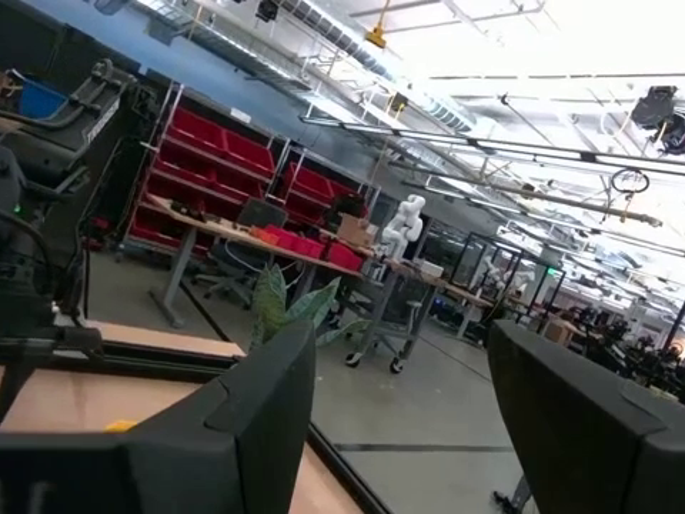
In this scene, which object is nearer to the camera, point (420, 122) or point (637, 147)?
point (637, 147)

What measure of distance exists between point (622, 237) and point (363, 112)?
10.611 ft

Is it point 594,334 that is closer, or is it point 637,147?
point 637,147

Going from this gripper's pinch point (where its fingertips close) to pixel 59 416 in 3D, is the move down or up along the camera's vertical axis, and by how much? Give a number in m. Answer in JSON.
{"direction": "down", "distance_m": 0.158}

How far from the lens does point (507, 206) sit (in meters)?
5.504

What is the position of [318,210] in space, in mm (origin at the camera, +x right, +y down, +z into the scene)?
(-253, -504, 5039)

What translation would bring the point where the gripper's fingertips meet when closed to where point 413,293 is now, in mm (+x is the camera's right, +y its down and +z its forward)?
(632, 312, 4081)

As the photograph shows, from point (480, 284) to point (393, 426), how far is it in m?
3.010

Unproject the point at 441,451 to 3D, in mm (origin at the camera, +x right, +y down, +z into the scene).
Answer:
(639, 1254, 2932)

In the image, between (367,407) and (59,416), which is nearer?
(59,416)

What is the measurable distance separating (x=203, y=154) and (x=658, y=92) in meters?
3.983

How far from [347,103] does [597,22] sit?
9.258 feet

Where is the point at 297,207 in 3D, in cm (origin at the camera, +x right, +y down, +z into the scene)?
(-48.0, -52.9, 498.4)

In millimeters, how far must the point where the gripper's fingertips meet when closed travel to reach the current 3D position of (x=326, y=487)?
544

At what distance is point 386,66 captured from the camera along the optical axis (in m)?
4.733

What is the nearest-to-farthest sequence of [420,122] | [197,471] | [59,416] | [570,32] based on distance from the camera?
[197,471], [59,416], [570,32], [420,122]

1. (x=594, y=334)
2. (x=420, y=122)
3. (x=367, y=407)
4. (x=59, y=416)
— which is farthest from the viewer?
(x=420, y=122)

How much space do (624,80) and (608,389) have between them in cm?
457.9

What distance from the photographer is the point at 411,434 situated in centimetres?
297.8

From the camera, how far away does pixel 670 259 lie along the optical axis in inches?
184.37

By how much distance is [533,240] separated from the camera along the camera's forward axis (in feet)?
17.626

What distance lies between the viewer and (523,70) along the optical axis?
13.810ft

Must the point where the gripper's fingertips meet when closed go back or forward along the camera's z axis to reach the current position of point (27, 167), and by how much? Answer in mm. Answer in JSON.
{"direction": "forward", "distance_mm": 324}

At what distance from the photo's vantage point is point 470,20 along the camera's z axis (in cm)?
377.3

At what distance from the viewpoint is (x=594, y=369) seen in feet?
0.250

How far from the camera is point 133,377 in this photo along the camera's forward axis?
0.654 m

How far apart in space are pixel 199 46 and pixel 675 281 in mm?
5607
